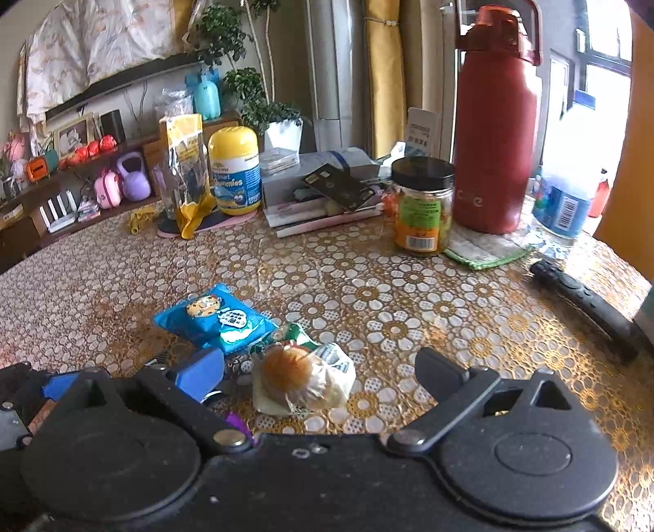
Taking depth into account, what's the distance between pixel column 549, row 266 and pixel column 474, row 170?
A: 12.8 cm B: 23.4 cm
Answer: A
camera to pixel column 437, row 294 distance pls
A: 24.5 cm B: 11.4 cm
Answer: A
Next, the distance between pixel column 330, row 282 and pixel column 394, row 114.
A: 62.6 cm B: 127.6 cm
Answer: B
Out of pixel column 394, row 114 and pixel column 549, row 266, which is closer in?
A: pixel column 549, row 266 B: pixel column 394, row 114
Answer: A
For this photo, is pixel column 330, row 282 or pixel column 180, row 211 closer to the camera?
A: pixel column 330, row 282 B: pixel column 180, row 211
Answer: A
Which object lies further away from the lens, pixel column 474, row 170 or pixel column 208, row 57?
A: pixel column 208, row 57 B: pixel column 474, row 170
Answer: A
